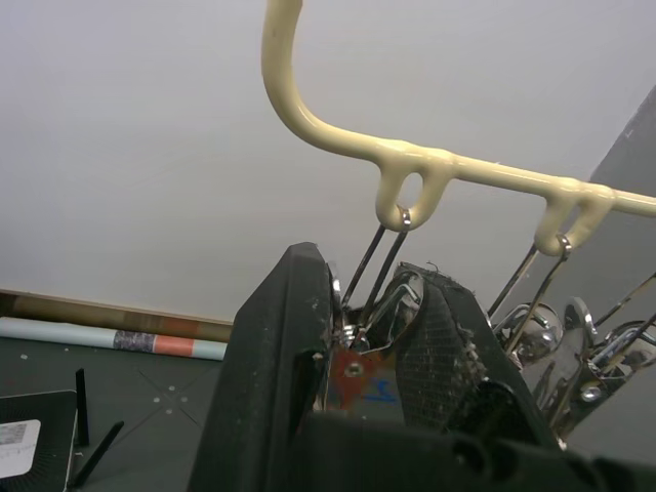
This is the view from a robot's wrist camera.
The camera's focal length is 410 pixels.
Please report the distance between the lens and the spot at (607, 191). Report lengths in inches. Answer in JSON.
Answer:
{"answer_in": 4.2}
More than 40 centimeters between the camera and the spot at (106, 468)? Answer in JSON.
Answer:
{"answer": true}
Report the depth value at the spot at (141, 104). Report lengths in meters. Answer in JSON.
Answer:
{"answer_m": 0.572}
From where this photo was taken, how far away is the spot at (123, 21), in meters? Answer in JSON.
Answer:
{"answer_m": 0.506}
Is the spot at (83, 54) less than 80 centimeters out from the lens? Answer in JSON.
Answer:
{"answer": true}
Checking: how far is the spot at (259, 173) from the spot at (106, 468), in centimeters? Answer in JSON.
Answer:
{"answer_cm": 50.7}
